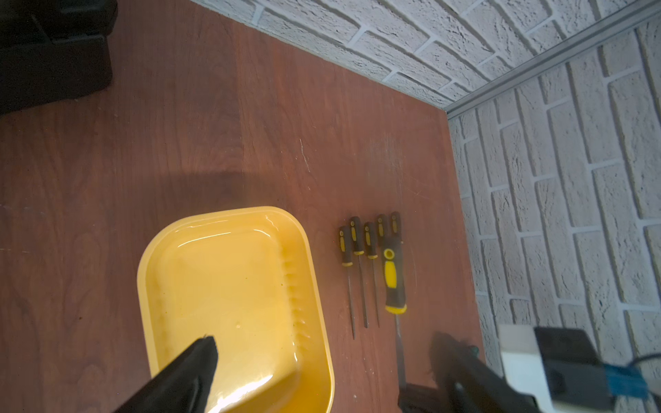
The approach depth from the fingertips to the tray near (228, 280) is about 15.5 centimeters.
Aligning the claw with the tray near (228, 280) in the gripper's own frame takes 11.9 centimeters to the left and 11.1 centimeters down.
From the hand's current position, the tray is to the left.
